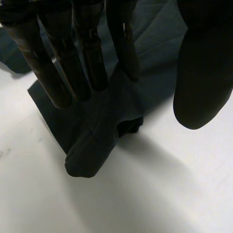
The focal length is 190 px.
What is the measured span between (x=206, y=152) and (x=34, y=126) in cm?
19.7

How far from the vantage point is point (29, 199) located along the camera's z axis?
0.581 feet

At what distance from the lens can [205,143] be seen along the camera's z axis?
6.73 inches

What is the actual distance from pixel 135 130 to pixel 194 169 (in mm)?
64

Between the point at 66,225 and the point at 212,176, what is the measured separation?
0.420 feet

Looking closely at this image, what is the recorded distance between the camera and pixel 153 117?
194mm

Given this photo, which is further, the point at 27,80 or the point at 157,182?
the point at 27,80

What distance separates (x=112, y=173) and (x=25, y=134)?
12.5cm

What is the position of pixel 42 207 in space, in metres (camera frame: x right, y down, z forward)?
(-0.067, 0.082, 0.170)

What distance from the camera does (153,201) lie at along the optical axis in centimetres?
15.3

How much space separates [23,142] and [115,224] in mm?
141

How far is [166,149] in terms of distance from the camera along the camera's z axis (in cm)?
17.6

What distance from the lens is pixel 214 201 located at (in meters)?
0.145

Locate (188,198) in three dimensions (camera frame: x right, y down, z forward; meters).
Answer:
(0.057, 0.065, 0.149)

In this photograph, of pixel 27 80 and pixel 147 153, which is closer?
pixel 147 153

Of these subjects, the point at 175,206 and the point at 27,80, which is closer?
the point at 175,206

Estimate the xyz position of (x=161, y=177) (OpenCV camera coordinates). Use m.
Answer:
(0.039, 0.052, 0.163)

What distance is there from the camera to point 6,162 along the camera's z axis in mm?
209

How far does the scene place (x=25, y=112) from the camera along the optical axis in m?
0.257

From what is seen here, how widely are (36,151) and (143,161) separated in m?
0.118

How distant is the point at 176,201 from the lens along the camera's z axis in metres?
0.150
